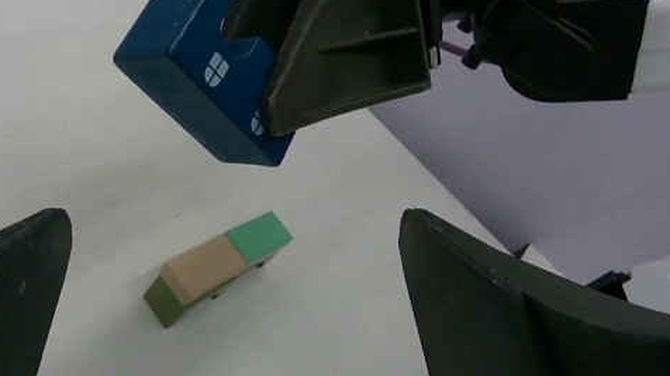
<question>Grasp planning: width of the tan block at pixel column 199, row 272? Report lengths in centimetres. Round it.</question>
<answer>3</answer>
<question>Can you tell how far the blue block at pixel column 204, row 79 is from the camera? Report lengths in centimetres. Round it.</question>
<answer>17</answer>
